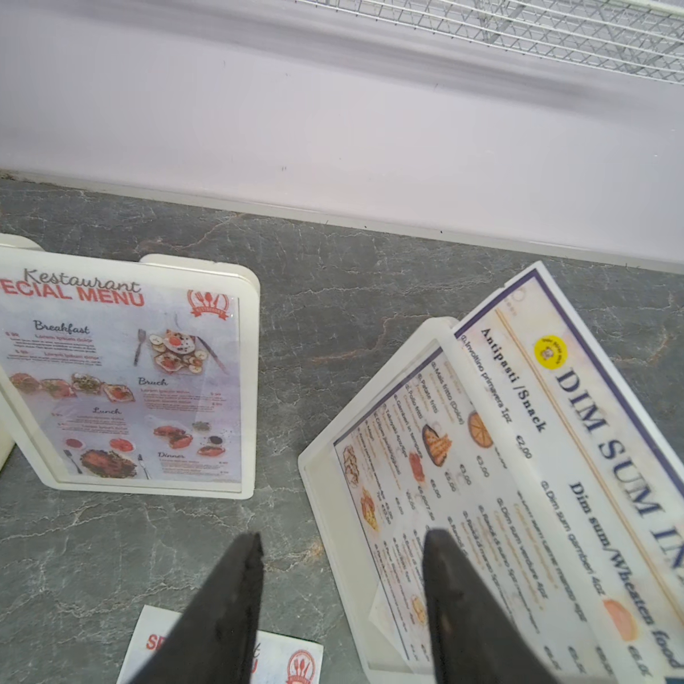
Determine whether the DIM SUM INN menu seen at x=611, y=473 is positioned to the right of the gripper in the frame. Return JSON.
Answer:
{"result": true}
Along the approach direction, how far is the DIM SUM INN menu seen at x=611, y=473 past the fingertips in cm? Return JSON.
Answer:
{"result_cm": 4.3}
